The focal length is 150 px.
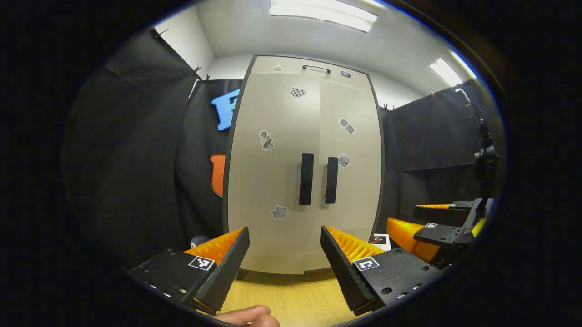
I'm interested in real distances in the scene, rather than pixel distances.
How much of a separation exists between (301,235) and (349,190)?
0.204 m

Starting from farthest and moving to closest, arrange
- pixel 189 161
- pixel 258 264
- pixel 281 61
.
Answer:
pixel 189 161
pixel 281 61
pixel 258 264

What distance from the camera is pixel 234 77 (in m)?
0.959

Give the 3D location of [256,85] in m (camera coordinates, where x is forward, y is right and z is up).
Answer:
(0.390, -0.107, 0.291)

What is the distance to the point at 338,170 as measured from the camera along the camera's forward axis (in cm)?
39.4

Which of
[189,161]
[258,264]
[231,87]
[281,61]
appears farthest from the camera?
[231,87]

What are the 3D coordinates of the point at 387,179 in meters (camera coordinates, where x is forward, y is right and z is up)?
(0.951, 0.770, -0.126)

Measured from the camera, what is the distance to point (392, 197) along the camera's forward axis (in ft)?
3.128

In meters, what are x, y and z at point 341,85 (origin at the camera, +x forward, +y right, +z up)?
(0.431, 0.189, 0.330)

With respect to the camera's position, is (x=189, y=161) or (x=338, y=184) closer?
(x=338, y=184)

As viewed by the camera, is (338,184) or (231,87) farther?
(231,87)

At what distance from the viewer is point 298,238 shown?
1.200 feet

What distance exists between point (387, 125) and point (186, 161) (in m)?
1.549

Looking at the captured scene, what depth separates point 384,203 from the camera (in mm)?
921

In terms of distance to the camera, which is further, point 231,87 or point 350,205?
point 231,87

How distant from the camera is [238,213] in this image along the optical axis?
35.5 cm

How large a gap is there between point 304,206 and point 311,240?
5.14 inches

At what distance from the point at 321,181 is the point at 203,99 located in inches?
40.07

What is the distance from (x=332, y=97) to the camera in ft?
1.364

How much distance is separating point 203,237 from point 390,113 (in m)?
1.681

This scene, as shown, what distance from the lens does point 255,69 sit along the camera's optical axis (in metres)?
0.415

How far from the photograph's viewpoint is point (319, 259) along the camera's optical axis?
14.90 inches

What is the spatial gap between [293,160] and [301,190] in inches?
3.48
